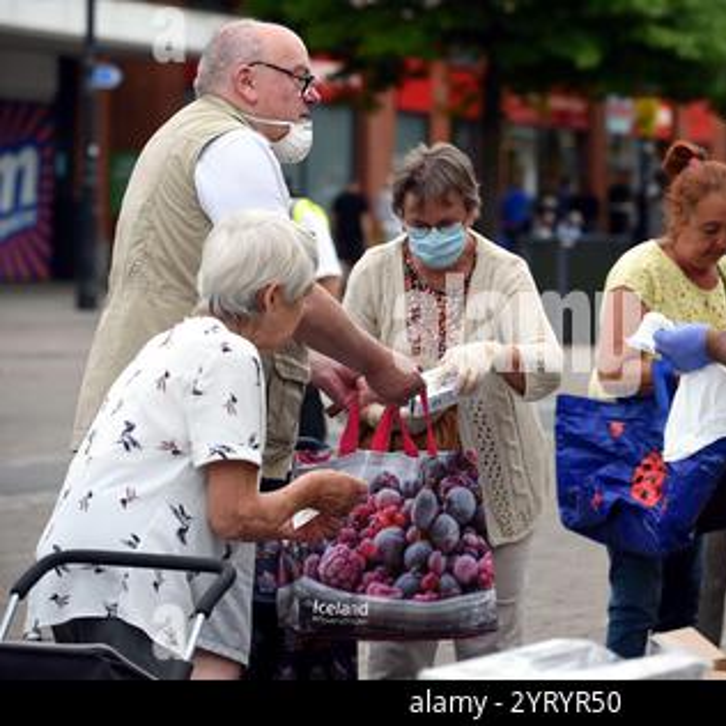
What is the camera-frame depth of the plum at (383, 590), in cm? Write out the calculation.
Opposite edges: (364, 588), (401, 592)
Real size across the view ≈ 9.1 cm
Apparent size = √((401 − 364)² + (592 − 588)²) = 37 px
Focal length ≈ 3380 px
Depth = focal length × real size ÷ apparent size = 3380 × 9.1 ÷ 37 = 831.3 cm
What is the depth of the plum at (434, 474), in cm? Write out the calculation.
Opposite edges: (433, 456), (433, 489)
Real size across the view ≈ 8.2 cm
Apparent size = 489 − 456 = 33 px
Depth = focal length × real size ÷ apparent size = 3380 × 8.2 ÷ 33 = 839.9 cm
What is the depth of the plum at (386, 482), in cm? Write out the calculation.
Opposite edges: (370, 483), (399, 483)
Real size across the view ≈ 7.2 cm
Apparent size = 399 − 370 = 29 px
Depth = focal length × real size ÷ apparent size = 3380 × 7.2 ÷ 29 = 839.2 cm
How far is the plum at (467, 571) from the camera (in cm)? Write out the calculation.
Opposite edges: (466, 554), (466, 585)
Real size across the view ≈ 7.7 cm
Apparent size = 585 − 554 = 31 px
Depth = focal length × real size ÷ apparent size = 3380 × 7.7 ÷ 31 = 839.5 cm
